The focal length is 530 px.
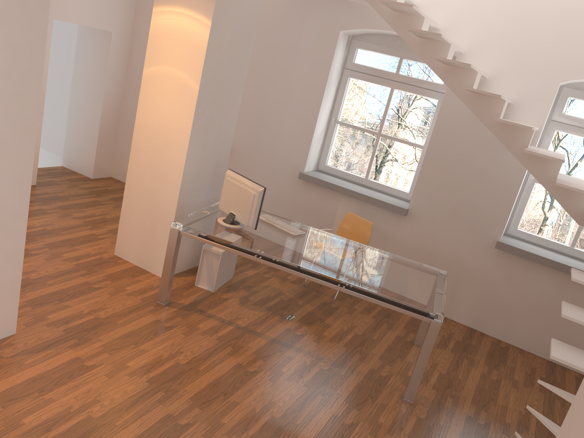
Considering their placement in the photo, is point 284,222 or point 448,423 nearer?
point 448,423

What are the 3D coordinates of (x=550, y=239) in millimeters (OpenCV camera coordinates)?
(2673, 213, 5498)

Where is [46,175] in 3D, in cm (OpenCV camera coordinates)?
(-328, -58, 703)

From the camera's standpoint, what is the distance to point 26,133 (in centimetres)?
317

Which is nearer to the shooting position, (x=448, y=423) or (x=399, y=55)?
(x=448, y=423)

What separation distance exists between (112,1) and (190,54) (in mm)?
2930

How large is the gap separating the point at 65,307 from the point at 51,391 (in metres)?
1.04

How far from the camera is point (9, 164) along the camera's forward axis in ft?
10.3

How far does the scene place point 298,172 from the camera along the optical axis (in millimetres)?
6303

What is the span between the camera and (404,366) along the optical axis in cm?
451

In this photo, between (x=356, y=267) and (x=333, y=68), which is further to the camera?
(x=333, y=68)

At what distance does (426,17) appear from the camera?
15.7 feet

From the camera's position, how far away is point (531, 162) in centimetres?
455

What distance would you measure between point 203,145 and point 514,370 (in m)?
3.56

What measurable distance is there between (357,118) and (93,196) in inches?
156

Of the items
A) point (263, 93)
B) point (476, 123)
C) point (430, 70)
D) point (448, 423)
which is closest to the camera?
point (448, 423)

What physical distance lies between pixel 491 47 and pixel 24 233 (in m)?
4.44

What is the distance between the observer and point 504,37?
16.7 feet

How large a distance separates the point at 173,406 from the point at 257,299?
1813 millimetres

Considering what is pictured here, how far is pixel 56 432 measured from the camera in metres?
2.88

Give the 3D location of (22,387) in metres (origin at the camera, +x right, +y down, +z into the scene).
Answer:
(-1.61, 1.01, 3.15)

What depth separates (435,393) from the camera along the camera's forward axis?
166 inches

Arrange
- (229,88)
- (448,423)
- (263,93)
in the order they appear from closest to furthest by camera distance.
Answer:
(448,423)
(229,88)
(263,93)
